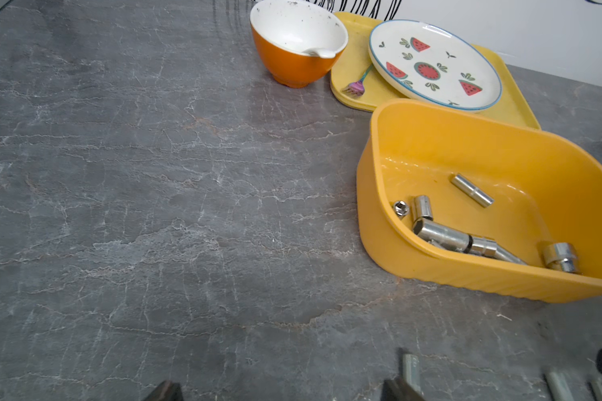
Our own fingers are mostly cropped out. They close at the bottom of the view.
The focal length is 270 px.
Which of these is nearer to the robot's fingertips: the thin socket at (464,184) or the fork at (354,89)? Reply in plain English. When the thin socket at (464,184) and the fork at (354,89) are compared by distance to the fingertips, the closer is the thin socket.
